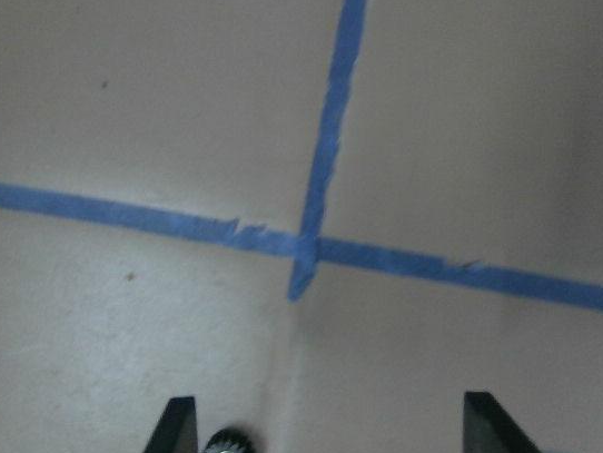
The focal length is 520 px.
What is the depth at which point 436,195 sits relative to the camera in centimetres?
22.0

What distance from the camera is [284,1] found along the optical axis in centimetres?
21.7

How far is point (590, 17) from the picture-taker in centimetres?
21.5

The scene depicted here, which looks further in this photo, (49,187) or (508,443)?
(49,187)

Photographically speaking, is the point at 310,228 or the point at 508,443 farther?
the point at 310,228

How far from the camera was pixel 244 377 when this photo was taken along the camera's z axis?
22.7cm

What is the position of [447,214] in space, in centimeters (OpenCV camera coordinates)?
(6.2, -0.5, 22.1)

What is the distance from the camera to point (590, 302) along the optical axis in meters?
0.221

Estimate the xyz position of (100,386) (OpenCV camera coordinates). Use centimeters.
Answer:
(-8.9, 7.1, 22.8)

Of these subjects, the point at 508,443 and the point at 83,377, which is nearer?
the point at 508,443

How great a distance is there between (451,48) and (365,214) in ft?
0.254

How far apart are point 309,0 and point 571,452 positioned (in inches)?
8.80

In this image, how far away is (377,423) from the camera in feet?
0.743

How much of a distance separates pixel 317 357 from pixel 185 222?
8.2 centimetres

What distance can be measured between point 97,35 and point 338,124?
111 millimetres

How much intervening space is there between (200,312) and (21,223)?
8.8 cm

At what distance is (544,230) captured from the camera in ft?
0.723

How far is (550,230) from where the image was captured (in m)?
0.220

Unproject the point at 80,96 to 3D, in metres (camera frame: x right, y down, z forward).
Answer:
(-0.096, -0.056, 0.222)

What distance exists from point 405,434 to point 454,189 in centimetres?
10.8

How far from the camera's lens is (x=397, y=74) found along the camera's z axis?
0.715 ft
